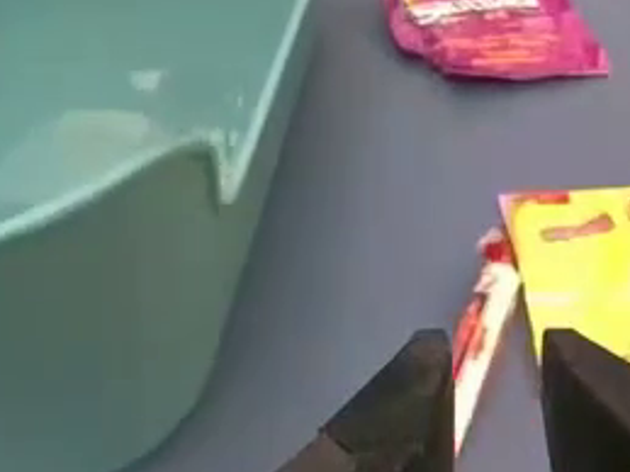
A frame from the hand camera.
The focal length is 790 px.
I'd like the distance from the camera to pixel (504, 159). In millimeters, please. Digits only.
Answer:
276
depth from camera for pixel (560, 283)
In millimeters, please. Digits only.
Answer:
238
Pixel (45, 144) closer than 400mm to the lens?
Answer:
yes
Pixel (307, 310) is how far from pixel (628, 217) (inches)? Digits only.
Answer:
4.4
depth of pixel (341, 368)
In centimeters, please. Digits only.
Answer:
22.5
